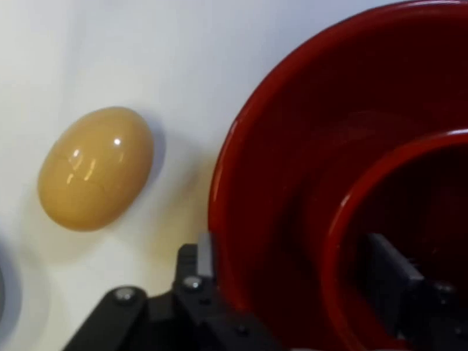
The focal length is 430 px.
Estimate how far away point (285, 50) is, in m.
0.210
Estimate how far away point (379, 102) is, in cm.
19.1
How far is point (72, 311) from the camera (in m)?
0.242
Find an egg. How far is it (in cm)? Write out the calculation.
Location: (97, 164)
Edge pixels: (56, 222), (137, 114)
Size in pixels = √((137 − 56)² + (222 − 114)²) = 135 px
Real size ≈ 6.1 cm
Depth = focal length × real size / size in pixels = 430 × 6.1 / 135 = 19.4 cm
